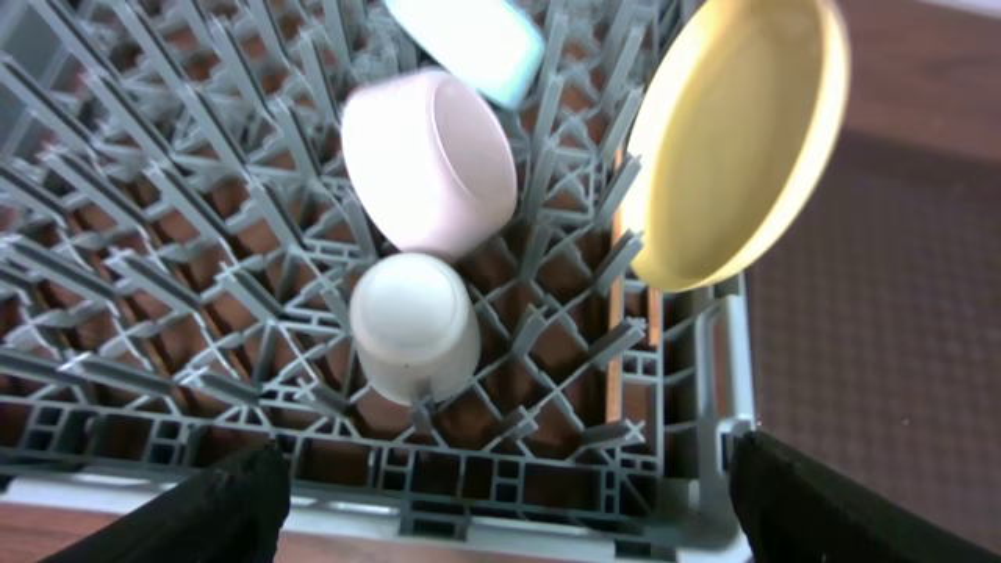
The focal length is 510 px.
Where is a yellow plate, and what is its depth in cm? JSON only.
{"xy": [742, 110], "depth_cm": 30.1}
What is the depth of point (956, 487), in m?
0.35
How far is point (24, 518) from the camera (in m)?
0.25
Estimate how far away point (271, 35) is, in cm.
38.7
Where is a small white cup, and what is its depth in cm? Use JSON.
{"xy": [415, 327], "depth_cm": 24.0}
